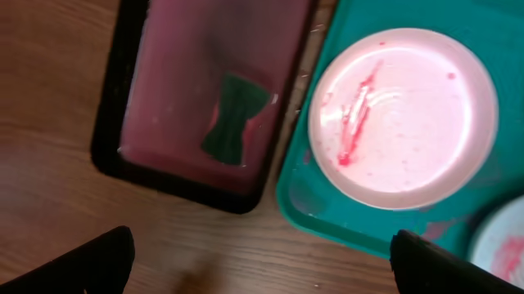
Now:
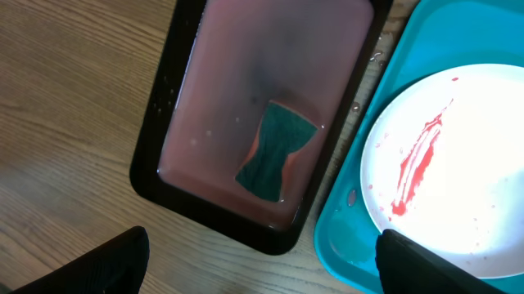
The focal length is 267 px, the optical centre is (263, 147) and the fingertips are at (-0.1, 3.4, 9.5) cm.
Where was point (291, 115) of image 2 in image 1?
[246, 84]
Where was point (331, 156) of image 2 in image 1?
[283, 119]
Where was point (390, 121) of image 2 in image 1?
[332, 82]
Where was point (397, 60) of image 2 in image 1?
[336, 28]
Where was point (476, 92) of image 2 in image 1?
[399, 54]
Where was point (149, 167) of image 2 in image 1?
[110, 147]
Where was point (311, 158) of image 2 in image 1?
[268, 123]
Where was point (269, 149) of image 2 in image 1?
[229, 117]
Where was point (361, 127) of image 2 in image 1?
[309, 90]
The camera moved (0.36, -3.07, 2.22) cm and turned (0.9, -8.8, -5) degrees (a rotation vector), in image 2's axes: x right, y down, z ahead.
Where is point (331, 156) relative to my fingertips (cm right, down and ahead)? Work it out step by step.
In image 1: (283, 119)
Lens distortion: small
With the camera's turn undone = (283, 119) rotated by (-0.9, 8.8, 5) degrees = (327, 126)
Shift in y = 126 - 156 = -30 px
Pixels from centre = 126 - 147 = -21 px
Depth = (focal length * move down - pixels from centre * move ahead) / shift = (267 * (-3.07) - (-21) * 2.22) / (-30) = (-819.69 - (-46.62)) / (-30) = -773.07 / (-30) = 25.8 cm
Right of the camera = (x - centre x) * depth / focal length = (331 - 263) * 25.8 / 267 = 6.6 cm
Down from the camera = (y - centre y) * depth / focal length = (156 - 147) * 25.8 / 267 = 0.9 cm
From the fingertips = (right, down, depth) - fingertips = (6.6, 0.9, 25.8) - (-0.1, 3.4, 9.5) = (6.7, -2.5, 16.3) cm
Between the fingers? no
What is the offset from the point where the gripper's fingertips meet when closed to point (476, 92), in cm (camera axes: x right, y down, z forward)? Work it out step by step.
In image 1: (399, 54)
Lens distortion: small
With the camera's turn undone = (399, 54) rotated by (-0.9, 8.8, 5) degrees = (463, 65)
Shift in y = 65 - 92 = -27 px
Pixels from centre = 65 - 147 = -82 px
Depth = (focal length * move down - pixels from centre * move ahead) / shift = (267 * (-3.07) - (-82) * 2.22) / (-27) = (-819.69 - (-182.04)) / (-27) = -637.65 / (-27) = 23.6 cm
Right of the camera ≈ 19.2 cm
Down from the camera ≈ -5.0 cm
From the fingertips = (right, down, depth) - fingertips = (19.2, -5.0, 23.6) - (-0.1, 3.4, 9.5) = (19.3, -8.4, 14.1) cm
Between the fingers? no
